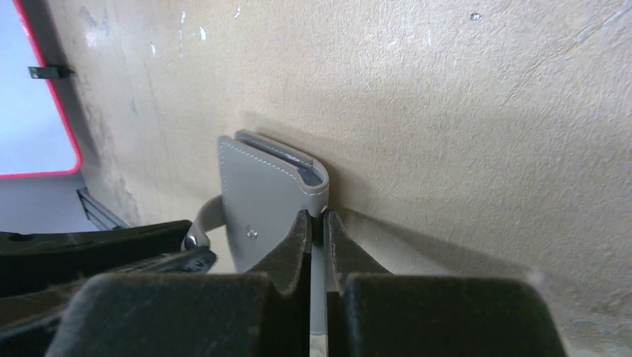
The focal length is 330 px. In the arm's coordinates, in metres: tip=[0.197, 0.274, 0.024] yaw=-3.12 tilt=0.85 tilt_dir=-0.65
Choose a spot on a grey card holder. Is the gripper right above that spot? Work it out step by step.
Grey card holder: at (275, 180)
Where the gripper would land: (340, 205)
Gap right in the image ≈ -0.024 m
Gap up in the image ≈ 0.014 m
Image right, in the arm's axes = (cos(yaw), sin(yaw)) = (cos(-3.12), sin(-3.12)) = (-1.000, -0.022)
Image up, in the arm's axes = (-sin(yaw), cos(yaw)) = (0.022, -1.000)
Move = gap right × image right + gap up × image up = -0.024 × (-1.000, -0.022) + 0.014 × (0.022, -1.000) = (0.024, -0.013) m
New position = tip + move = (0.197, 0.274) + (0.024, -0.013) = (0.221, 0.261) m
Length of the move = √(0.024² + (-0.013)²) = 0.027 m
Lined up (within 0.02 m)? 0.027 ≥ 0.02, so no
